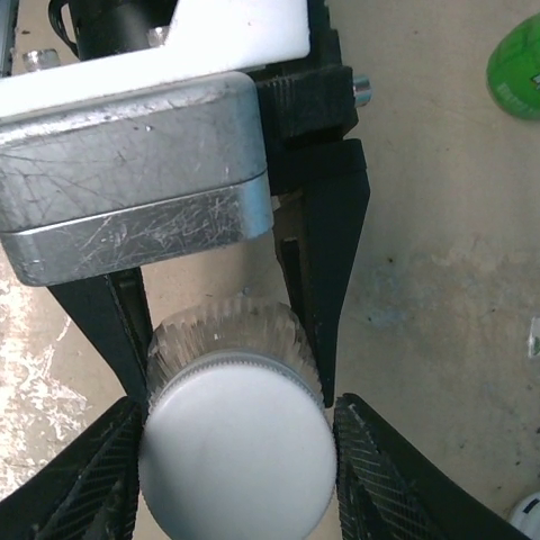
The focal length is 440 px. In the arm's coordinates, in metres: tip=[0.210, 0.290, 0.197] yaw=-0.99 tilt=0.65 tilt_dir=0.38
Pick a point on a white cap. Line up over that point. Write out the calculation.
White cap: at (237, 451)
Spot straight below the gripper: (238, 417)
Gap right in the picture ≈ -0.002 m
Gap up in the picture ≈ -0.005 m
Picture right, in the arm's axes = (cos(yaw), sin(yaw)) = (cos(-0.99), sin(-0.99)) = (0.549, -0.836)
Picture up, in the arm's axes = (-sin(yaw), cos(yaw)) = (0.836, 0.549)
Move = gap right × picture right + gap up × picture up = -0.002 × (0.549, -0.836) + (-0.005) × (0.836, 0.549) = (-0.005, -0.001) m
New position = tip + move = (0.210, 0.290) + (-0.005, -0.001) = (0.205, 0.289) m
Distance to move = √((-0.005)² + (-0.001)²) = 0.005 m
Lined up already (within 0.02 m)? 0.005 < 0.02, so yes
